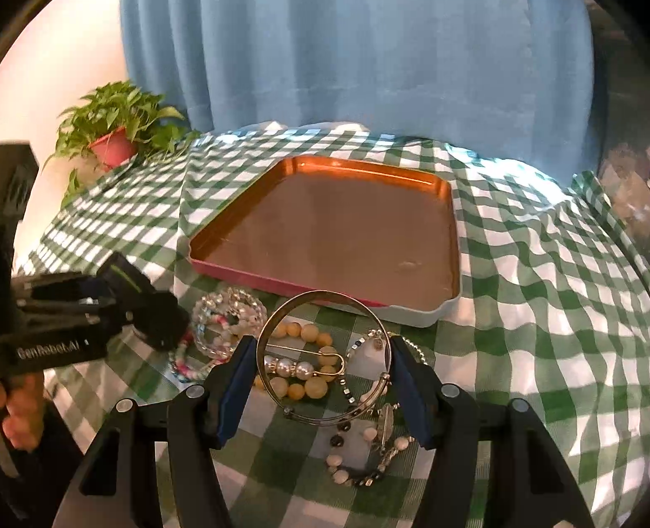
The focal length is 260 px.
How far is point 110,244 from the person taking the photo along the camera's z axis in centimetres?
28.4

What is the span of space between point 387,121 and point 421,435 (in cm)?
50.6

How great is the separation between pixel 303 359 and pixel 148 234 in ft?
0.908

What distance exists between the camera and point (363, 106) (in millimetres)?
468

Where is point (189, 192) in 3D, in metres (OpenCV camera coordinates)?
(-0.207, -0.112, 0.346)

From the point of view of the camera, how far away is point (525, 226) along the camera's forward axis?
241mm

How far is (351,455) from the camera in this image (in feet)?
0.364

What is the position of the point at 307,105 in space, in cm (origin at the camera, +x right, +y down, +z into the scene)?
(-3.8, -35.5, 49.8)

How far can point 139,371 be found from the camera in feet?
0.485

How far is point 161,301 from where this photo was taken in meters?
0.140

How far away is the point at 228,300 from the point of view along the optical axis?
7.66 inches

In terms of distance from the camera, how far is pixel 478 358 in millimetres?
144

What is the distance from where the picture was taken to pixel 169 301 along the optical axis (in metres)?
0.146

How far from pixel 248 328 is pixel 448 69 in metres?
0.496

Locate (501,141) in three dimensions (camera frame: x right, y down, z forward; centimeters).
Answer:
(32.6, -23.0, 35.1)

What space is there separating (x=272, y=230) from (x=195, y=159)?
0.376m

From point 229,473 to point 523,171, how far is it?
639 mm

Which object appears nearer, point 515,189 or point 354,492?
point 354,492

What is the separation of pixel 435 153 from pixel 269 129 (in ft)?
1.419

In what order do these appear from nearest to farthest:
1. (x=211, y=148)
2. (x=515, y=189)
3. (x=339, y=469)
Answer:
(x=339, y=469)
(x=515, y=189)
(x=211, y=148)

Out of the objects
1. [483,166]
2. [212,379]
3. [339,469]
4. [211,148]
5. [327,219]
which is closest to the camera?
[212,379]

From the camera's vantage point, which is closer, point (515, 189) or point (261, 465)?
point (261, 465)

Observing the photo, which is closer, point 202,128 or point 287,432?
point 287,432
